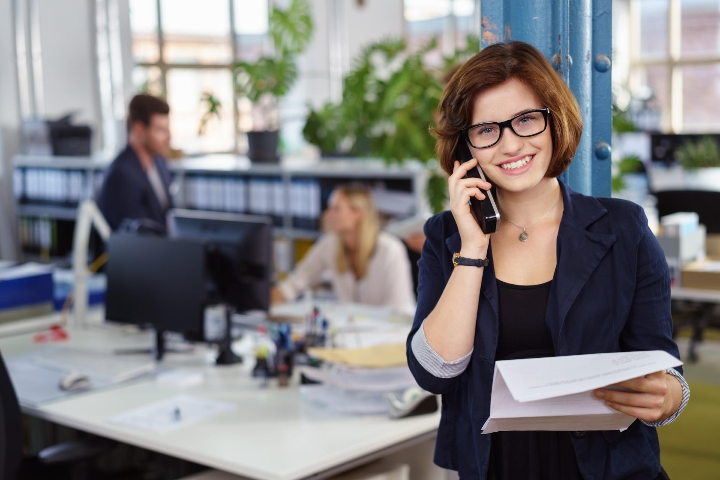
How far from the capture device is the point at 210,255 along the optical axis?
115 inches

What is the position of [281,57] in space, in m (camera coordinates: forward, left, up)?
(5.39, 0.55, 1.27)

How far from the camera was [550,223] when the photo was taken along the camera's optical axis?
49.8 inches

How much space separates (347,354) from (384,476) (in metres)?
0.37

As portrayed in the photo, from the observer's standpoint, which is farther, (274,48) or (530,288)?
(274,48)

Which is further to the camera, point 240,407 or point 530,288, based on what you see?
point 240,407

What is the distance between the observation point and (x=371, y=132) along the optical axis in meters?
4.57

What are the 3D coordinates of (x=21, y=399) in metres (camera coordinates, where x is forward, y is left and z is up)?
(2.33, 1.02, -0.48)

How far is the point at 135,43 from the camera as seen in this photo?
6.81 m

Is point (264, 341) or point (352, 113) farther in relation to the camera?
point (352, 113)

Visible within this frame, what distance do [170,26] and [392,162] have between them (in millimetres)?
3796

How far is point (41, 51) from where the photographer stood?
6.27 m

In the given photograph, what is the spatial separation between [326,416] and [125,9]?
5459 millimetres

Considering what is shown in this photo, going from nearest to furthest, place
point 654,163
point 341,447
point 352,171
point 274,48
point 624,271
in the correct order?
point 624,271 < point 341,447 < point 352,171 < point 274,48 < point 654,163

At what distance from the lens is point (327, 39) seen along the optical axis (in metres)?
7.57

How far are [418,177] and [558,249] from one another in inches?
113

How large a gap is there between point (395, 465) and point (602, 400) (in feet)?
3.41

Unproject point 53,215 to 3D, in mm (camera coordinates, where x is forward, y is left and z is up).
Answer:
(6016, 2388, 194)

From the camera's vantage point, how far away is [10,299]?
11.0 feet

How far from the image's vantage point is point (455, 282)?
1209 millimetres

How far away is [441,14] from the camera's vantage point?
864 cm

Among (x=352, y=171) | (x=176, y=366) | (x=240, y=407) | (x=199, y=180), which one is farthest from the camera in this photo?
(x=199, y=180)

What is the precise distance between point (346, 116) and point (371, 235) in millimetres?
1210
